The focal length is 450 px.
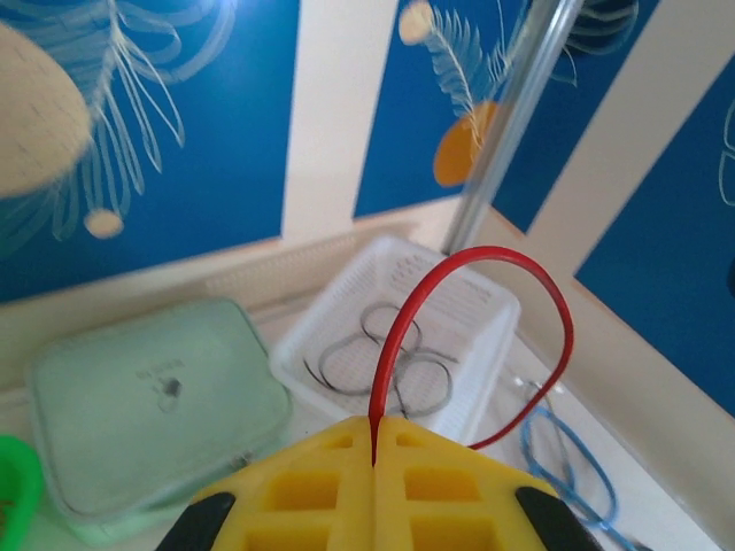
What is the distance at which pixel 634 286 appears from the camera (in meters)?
0.678

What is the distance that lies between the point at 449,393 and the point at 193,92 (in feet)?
1.734

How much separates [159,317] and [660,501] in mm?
740

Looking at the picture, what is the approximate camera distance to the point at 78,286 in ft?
1.801

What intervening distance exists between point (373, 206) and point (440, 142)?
5.87 inches

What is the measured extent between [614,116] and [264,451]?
2.133 ft

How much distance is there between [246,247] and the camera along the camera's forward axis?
661mm

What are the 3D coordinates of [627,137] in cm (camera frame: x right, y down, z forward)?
(36.7, -19.5, 63.3)

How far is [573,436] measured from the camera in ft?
2.223

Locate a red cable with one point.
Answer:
(502, 254)

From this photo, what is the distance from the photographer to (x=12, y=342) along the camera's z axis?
0.550 meters

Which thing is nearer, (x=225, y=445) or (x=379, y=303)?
(x=225, y=445)

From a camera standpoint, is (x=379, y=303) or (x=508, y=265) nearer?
(x=379, y=303)

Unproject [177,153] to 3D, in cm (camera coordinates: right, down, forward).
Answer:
(-21.4, -13.6, 50.4)

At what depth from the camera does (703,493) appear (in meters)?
0.670

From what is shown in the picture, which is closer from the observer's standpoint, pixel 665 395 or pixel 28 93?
pixel 28 93

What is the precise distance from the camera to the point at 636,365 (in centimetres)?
70.5

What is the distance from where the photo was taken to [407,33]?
0.561m
